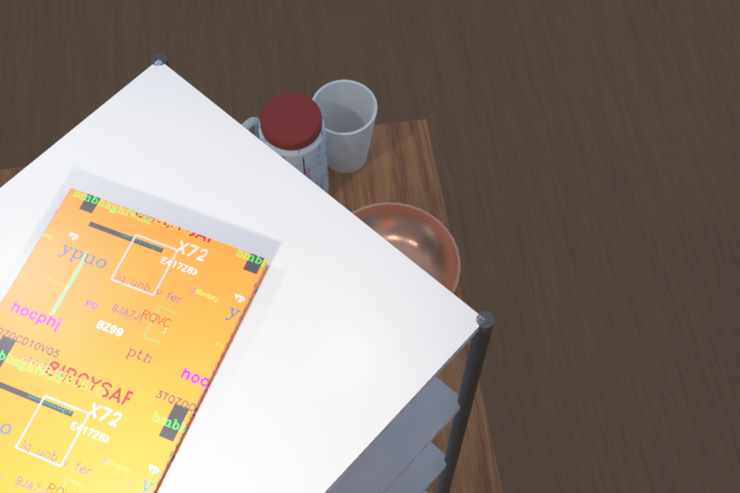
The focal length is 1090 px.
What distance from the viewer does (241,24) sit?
256.5 cm

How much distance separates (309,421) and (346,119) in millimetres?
686

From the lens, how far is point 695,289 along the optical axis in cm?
225.3

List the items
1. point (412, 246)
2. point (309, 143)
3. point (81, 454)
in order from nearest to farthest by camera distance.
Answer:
point (81, 454) < point (309, 143) < point (412, 246)

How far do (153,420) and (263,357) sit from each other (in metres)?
0.079

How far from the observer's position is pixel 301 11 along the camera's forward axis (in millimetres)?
2584

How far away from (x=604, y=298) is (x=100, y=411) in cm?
170.8

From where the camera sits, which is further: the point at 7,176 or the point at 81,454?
the point at 7,176

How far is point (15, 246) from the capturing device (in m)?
0.725

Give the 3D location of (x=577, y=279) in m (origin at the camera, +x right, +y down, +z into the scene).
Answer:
(0.430, 0.068, 2.263)

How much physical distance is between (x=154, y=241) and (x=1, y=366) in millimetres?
123

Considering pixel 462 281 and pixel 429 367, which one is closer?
pixel 429 367

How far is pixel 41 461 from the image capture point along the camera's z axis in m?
0.648

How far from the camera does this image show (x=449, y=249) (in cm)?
123.4

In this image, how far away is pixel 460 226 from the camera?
7.607ft

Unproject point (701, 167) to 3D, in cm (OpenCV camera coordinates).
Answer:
(72.6, -17.3, 238.9)

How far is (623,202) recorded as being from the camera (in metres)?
2.347
